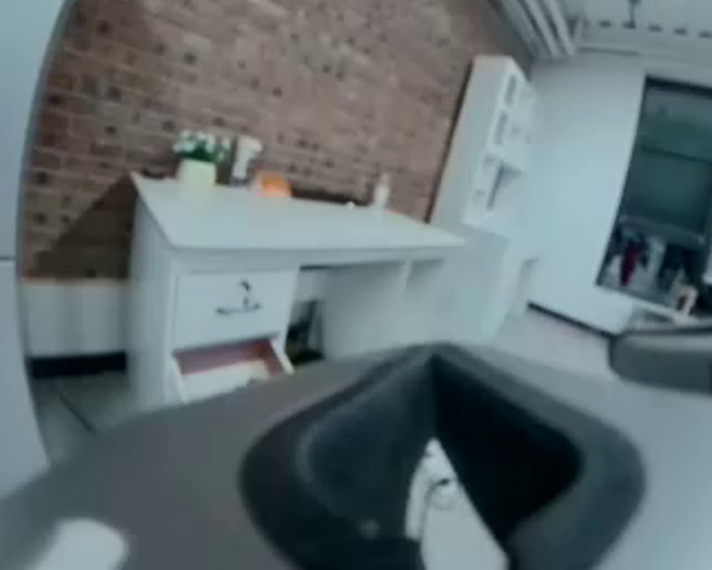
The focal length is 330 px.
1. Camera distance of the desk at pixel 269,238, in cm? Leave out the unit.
79.0
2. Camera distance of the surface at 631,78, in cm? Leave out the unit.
190.0
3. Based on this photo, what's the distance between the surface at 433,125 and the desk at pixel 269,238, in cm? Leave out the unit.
153.9
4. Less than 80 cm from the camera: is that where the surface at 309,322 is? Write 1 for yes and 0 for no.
0
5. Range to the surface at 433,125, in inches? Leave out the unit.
73.4
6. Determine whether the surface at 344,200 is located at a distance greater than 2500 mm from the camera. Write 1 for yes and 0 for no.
0
